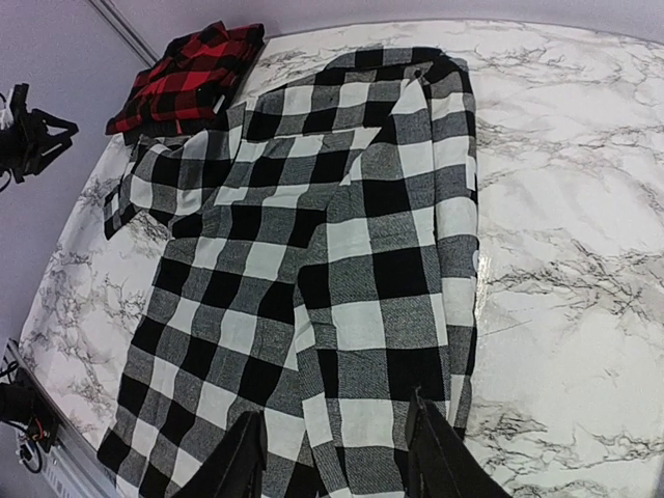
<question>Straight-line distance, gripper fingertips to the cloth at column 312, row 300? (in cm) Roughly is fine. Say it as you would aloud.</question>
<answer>Twenty centimetres</answer>
